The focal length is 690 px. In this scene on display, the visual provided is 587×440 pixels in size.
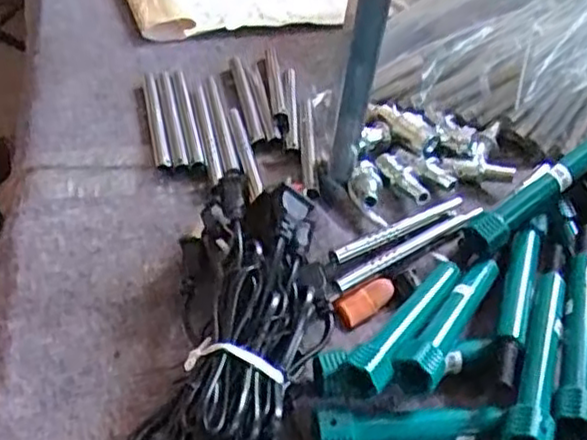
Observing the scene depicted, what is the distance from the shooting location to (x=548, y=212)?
1.515ft

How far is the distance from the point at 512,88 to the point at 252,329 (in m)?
0.301

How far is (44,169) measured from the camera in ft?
1.503

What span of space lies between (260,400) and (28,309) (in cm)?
15.2

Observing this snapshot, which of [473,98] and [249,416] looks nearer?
[249,416]

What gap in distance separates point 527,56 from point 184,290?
1.055 ft

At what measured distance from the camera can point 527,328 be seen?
1.279 ft

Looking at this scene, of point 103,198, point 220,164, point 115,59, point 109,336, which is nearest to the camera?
point 109,336

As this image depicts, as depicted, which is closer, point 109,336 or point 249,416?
point 249,416

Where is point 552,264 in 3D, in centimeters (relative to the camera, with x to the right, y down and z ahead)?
(16.3, 2.8, 43.9)

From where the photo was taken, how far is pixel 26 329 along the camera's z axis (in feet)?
1.277

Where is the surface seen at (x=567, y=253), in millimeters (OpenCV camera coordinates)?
(175, 21, 446)

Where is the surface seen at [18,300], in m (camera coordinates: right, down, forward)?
(-0.158, 0.046, 0.398)

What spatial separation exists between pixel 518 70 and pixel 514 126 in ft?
0.142

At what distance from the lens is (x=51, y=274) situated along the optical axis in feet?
1.339

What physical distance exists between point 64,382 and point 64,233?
98mm

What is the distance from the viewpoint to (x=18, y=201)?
445 millimetres

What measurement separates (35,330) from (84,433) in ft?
0.228

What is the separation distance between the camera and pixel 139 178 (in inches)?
17.60

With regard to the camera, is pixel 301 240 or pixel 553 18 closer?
pixel 301 240

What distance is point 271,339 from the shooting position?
1.179 ft

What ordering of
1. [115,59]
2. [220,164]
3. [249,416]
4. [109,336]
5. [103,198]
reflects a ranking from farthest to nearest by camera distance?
[115,59], [220,164], [103,198], [109,336], [249,416]

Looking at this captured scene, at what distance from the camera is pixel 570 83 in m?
0.533
